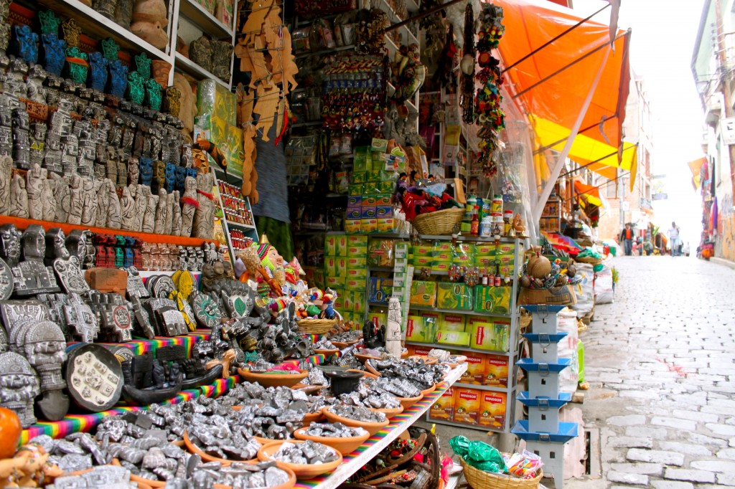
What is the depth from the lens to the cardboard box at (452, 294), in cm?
501.6
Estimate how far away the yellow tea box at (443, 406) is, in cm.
497.7
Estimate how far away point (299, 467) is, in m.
1.555
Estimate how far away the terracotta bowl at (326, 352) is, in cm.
310.4
